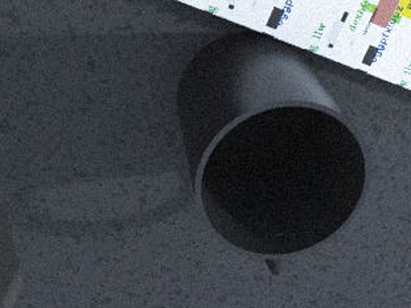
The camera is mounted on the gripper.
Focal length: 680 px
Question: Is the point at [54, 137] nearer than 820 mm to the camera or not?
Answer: yes

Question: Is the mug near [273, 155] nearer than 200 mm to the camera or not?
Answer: no

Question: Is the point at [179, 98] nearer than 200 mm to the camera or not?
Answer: no

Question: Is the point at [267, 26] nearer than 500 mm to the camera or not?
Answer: yes

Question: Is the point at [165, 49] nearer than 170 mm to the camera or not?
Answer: no

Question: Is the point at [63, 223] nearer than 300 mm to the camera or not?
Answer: no

